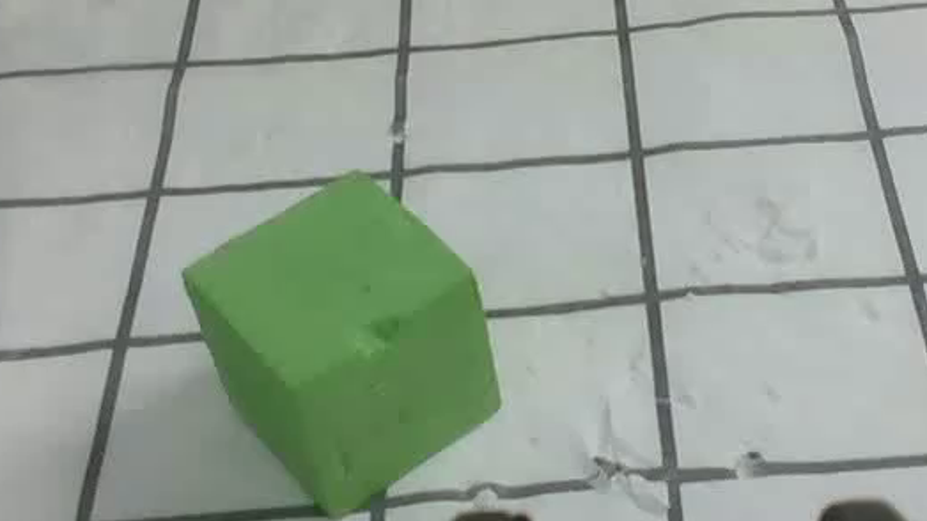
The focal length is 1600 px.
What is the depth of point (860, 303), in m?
0.287
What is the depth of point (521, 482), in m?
0.263
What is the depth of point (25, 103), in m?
0.344
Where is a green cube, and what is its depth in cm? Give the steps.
Location: (335, 300)
Opposite edges: (274, 216), (428, 457)
Apparent span = √((428 − 274)² + (457 − 216)²) = 286 px
True span ≈ 4.7 cm
Distance = focal length × true span / apparent span = 1600 × 4.7 / 286 = 26.3 cm
